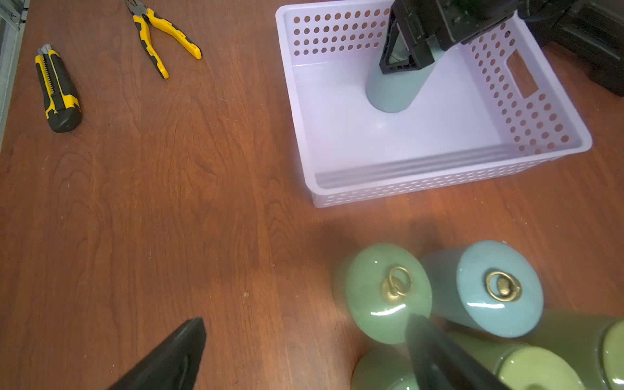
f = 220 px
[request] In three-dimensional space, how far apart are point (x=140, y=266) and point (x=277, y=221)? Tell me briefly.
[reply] Looks like 175 mm.
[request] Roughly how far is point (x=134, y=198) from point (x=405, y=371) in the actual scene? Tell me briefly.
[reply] About 364 mm.
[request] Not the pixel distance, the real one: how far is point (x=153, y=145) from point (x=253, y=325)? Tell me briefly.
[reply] 271 mm or so.
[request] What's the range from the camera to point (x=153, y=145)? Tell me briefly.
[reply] 315 mm, roughly.
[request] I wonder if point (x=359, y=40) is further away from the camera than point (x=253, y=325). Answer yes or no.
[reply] yes
